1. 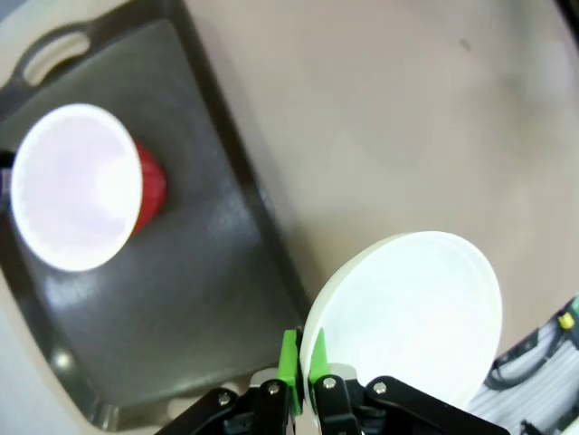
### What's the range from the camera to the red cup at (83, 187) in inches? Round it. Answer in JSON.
{"result_in": 9}

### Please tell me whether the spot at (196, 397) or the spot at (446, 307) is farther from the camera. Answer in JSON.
{"result": "spot at (196, 397)"}

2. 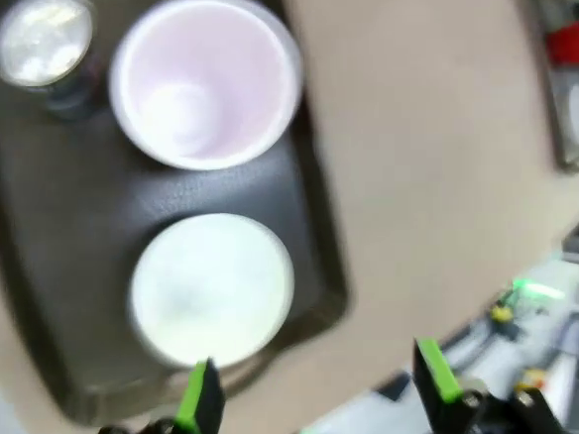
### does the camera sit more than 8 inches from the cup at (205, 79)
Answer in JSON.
{"result": true}

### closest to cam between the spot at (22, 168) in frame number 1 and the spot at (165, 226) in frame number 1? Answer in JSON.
{"result": "spot at (22, 168) in frame number 1"}

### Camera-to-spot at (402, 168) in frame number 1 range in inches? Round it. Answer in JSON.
{"result_in": 11}

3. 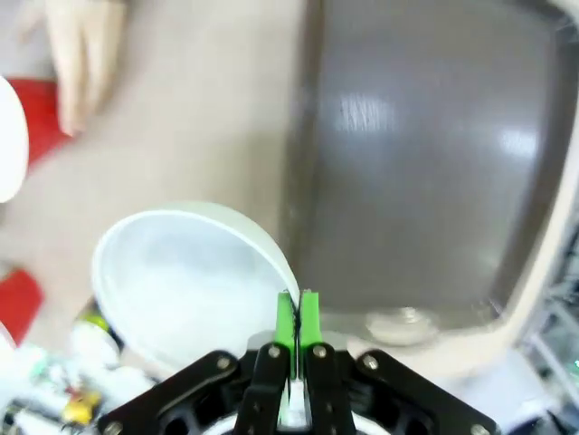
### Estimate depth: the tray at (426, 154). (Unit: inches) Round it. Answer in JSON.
{"result_in": 11}

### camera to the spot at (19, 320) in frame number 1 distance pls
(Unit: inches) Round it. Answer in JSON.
{"result_in": 11}

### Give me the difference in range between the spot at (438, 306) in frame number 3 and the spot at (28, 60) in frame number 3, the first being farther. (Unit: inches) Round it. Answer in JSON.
{"result_in": 5}

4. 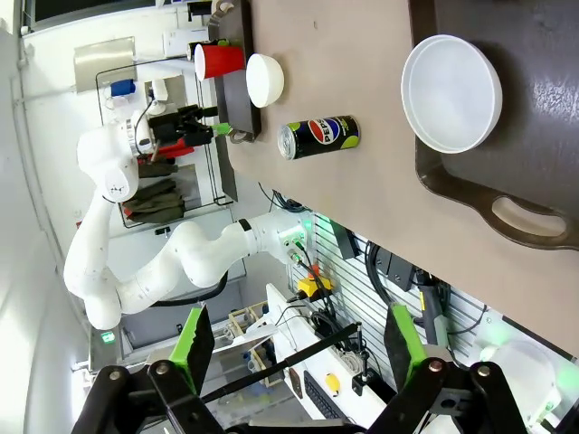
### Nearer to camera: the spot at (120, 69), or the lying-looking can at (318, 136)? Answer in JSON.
{"result": "lying-looking can at (318, 136)"}

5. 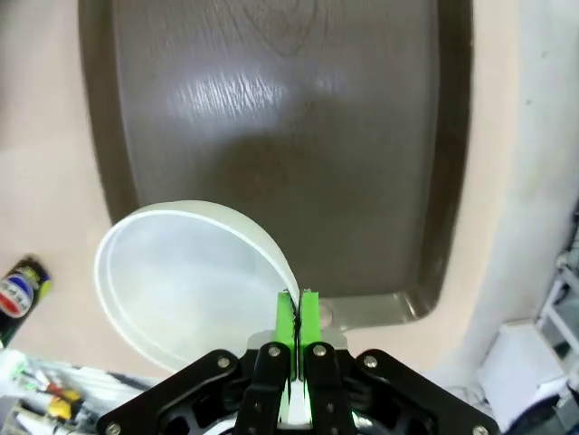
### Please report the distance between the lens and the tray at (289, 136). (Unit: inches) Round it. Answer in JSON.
{"result_in": 10}

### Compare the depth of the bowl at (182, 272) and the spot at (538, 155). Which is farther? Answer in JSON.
{"result": "spot at (538, 155)"}

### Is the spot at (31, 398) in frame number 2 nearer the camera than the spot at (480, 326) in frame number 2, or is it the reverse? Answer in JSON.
{"result": "spot at (31, 398) in frame number 2"}

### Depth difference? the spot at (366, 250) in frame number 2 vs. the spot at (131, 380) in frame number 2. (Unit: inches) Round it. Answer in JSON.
{"result_in": 4}

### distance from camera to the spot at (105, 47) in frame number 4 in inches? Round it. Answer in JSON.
{"result_in": 106}

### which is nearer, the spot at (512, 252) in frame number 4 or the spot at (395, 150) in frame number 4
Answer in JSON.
{"result": "spot at (512, 252) in frame number 4"}

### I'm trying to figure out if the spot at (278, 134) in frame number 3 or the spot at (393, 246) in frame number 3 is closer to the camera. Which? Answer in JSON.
{"result": "spot at (278, 134) in frame number 3"}

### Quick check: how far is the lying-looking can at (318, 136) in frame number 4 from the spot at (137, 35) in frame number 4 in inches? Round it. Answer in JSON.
{"result_in": 136}

